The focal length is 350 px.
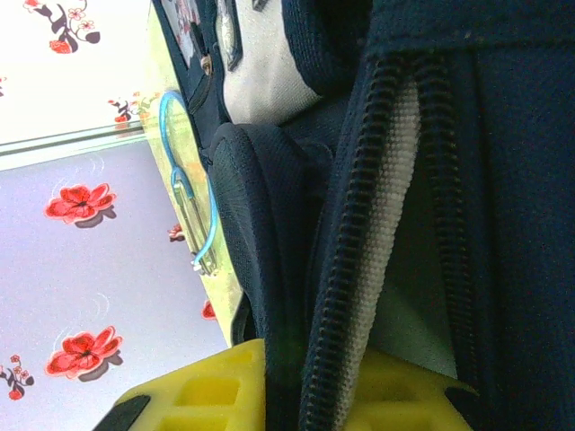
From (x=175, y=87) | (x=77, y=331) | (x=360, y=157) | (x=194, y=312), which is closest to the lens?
(x=360, y=157)

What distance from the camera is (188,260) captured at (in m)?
0.731

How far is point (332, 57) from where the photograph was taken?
0.307 feet

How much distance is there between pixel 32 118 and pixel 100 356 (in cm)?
42.6

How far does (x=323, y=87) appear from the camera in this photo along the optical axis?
10.2 centimetres

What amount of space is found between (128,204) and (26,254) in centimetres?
19.0

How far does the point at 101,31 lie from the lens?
44.5 cm

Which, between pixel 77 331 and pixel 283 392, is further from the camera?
pixel 77 331

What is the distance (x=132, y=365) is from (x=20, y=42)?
540mm

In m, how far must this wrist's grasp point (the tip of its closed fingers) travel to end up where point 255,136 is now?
0.059

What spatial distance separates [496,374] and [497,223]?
28 mm

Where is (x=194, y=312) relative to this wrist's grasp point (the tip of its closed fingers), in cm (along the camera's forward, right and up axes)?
(62.2, -19.7, -16.0)

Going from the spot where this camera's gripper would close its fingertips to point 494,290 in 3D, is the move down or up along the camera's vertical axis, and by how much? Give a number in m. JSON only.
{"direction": "up", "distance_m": 0.023}

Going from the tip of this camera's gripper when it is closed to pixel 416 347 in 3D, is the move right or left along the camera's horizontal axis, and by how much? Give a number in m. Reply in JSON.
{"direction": "right", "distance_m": 0.035}

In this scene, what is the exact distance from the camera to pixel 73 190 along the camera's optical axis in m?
0.663

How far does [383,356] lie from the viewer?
76 millimetres

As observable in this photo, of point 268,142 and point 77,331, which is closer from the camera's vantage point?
point 268,142

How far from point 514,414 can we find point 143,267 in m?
0.712

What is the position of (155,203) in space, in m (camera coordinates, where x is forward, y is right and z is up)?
(0.726, -0.279, 0.027)

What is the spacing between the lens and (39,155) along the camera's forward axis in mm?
641

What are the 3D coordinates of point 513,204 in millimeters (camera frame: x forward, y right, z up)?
(60, 38, 2)

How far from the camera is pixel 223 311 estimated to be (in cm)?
59.7

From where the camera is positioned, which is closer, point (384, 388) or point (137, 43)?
point (384, 388)

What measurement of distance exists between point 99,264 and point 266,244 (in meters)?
0.686

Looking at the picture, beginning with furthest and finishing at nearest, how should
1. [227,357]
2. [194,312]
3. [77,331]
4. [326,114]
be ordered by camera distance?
[194,312], [77,331], [326,114], [227,357]

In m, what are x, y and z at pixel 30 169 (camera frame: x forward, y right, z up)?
(0.640, -0.479, 0.087)

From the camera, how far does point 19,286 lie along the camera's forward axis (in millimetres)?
598
